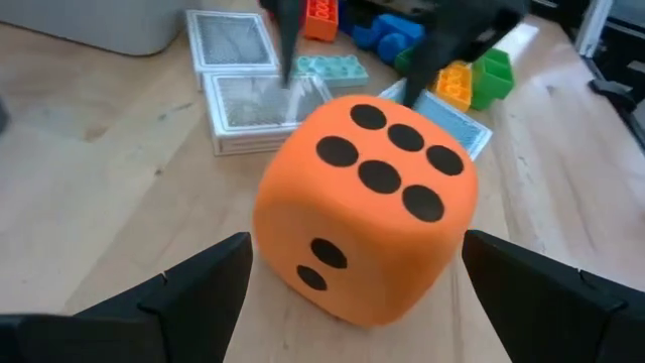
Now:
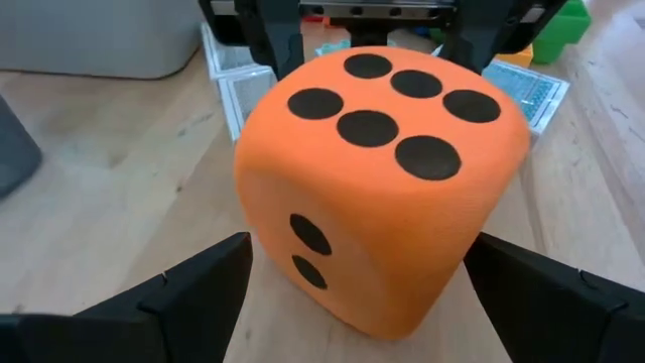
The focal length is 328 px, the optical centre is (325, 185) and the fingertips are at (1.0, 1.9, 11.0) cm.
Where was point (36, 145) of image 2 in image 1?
[4, 105]
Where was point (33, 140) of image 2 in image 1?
[3, 100]
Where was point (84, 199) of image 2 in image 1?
[58, 168]
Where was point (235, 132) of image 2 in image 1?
[218, 129]
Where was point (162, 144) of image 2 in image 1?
[142, 126]
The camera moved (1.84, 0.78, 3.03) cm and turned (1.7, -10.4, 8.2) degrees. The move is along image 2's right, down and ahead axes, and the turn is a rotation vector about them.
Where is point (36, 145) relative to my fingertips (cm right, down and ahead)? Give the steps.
Same point in image 1: (4, 105)
Lens distortion: small
With the camera's turn undone = (4, 105) rotated by (-1.7, 10.4, -8.2) degrees = (99, 162)
Disparity in x = 99 - 36 = 63 px
Pixels from centre = 99 - 325 = -226 px
Depth = (focal length * move right - pixels from centre * move ahead) / disparity = (328 * 1.84 - (-226) * 3.03) / 63 = (603.52 - (-684.78)) / 63 = 1288.3 / 63 = 20.4 cm
Right of the camera: about -18.2 cm
Down from the camera: about -2.5 cm
From the fingertips = (right, down, depth) - fingertips = (-18.2, -2.5, 20.4) - (1.0, 1.9, 11.0) = (-19.2, -4.4, 9.4) cm
Between the fingers? no
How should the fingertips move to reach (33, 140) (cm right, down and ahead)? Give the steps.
Same point in image 1: (3, 100)
Lens distortion: small
With the camera's turn undone = (3, 100) rotated by (-1.7, 10.4, -8.2) degrees = (98, 157)
Disparity in x = 98 - 33 = 65 px
Pixels from centre = 98 - 325 = -227 px
Depth = (focal length * move right - pixels from centre * move ahead) / disparity = (328 * 1.84 - (-227) * 3.03) / 65 = (603.52 - (-687.81)) / 65 = 1291.33 / 65 = 19.9 cm
Right of the camera: about -18.0 cm
Down from the camera: about -2.7 cm
From the fingertips = (right, down, depth) - fingertips = (-18.0, -2.7, 19.9) - (1.0, 1.9, 11.0) = (-19.0, -4.6, 8.9) cm
Between the fingers? no
